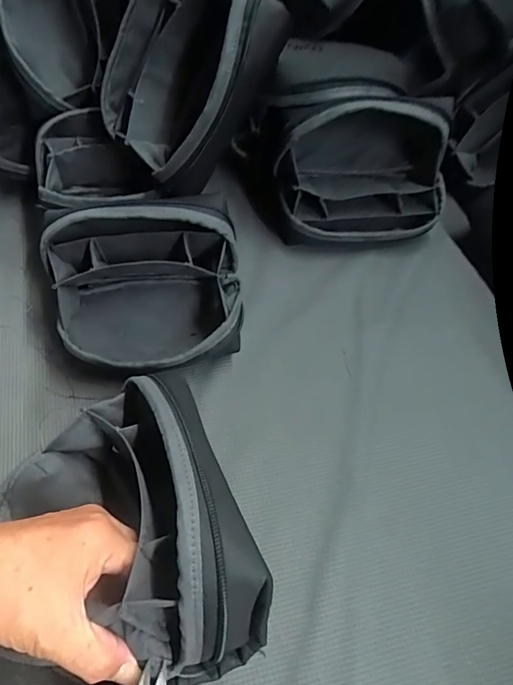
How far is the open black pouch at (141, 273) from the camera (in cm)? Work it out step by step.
Edge pixels: (42, 263), (238, 263)
Physical span ≈ 17.1 cm
Span in pixels = 238 − 42 = 196 px
Focal length ≈ 450 px
Depth = focal length × physical span ÷ span in pixels = 450 × 17.1 ÷ 196 = 39.3 cm
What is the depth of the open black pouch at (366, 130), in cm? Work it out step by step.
Edge pixels: (352, 43), (352, 243)
Physical span ≈ 19.9 cm
Span in pixels = 243 − 43 = 200 px
Depth = focal length × physical span ÷ span in pixels = 450 × 19.9 ÷ 200 = 44.8 cm
